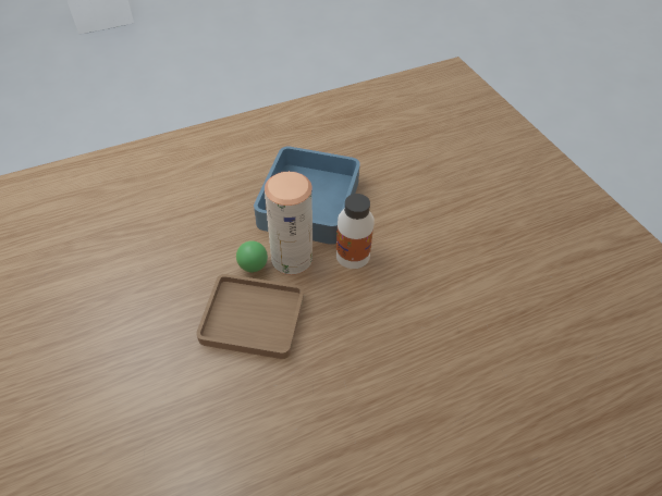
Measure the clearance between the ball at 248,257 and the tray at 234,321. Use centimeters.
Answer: approx. 0.9 cm
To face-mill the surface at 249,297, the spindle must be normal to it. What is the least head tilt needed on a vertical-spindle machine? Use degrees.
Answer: approx. 0°
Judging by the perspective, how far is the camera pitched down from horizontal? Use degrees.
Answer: approx. 50°
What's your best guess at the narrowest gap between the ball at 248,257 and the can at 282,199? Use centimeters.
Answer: approx. 0.4 cm
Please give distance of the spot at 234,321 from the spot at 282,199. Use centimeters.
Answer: approx. 16.1 cm
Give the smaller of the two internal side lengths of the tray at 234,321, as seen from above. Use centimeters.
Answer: approx. 8.7 cm
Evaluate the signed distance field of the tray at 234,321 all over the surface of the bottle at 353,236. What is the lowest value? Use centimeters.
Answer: approx. 6.8 cm
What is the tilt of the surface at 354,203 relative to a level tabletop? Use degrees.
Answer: approx. 1°
